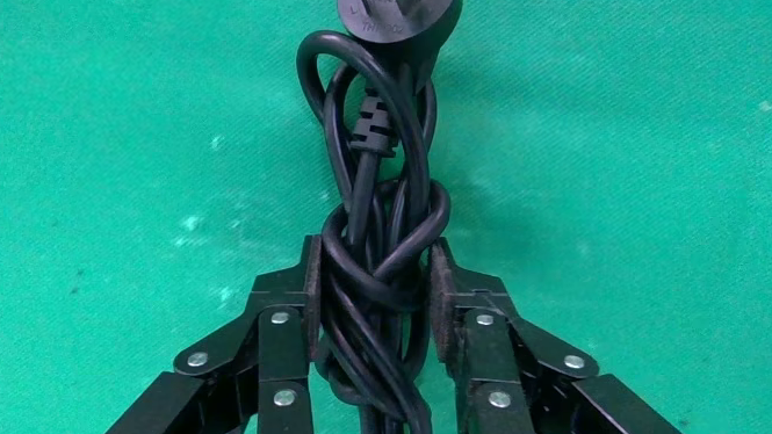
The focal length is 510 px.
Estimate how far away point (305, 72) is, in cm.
15.4
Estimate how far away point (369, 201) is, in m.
0.15
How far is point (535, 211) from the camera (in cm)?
18.1
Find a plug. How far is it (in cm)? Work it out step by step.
Location: (399, 1)
Edge pixels: (347, 29), (453, 29)
Size in pixels = 453 - 347 = 106 px
Real size ~ 2.9 cm
Depth = focal length * real size / size in pixels = 510 * 2.9 / 106 = 14.0 cm
